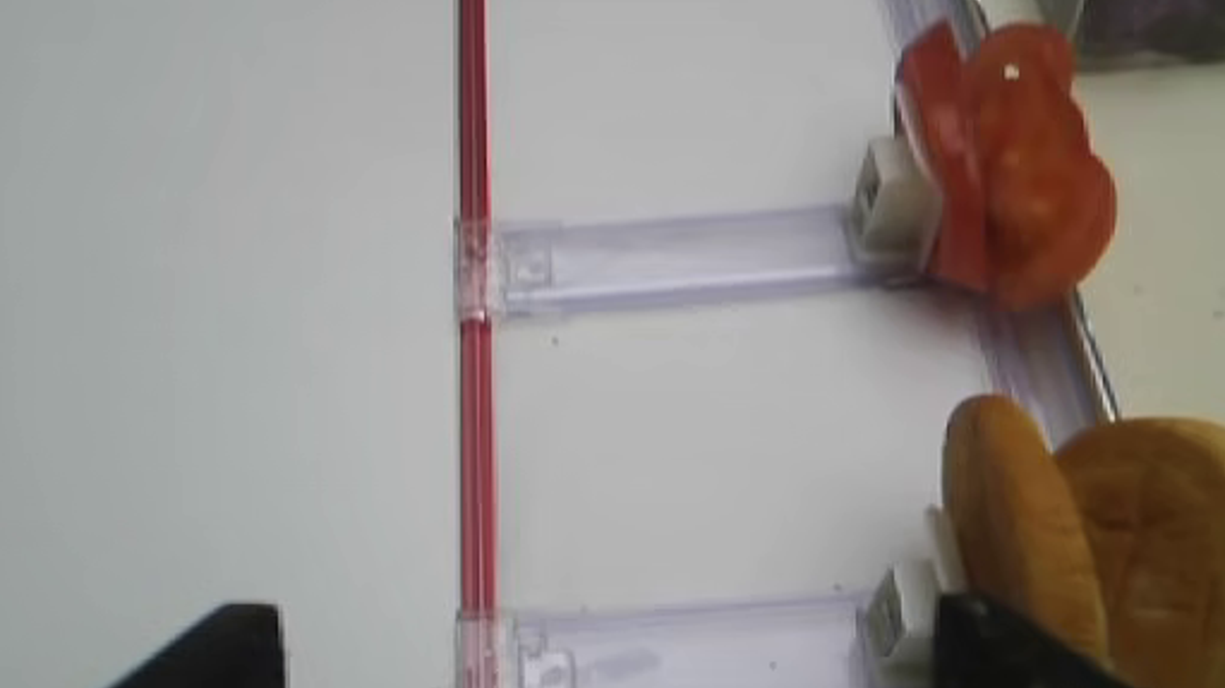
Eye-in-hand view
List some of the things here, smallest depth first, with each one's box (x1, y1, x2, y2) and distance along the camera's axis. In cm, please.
red tomato slice toy: [899, 24, 1117, 309], 34.4 cm
clear plastic strip: [978, 307, 1103, 446], 37.0 cm
clear plastic strip: [489, 206, 916, 316], 39.6 cm

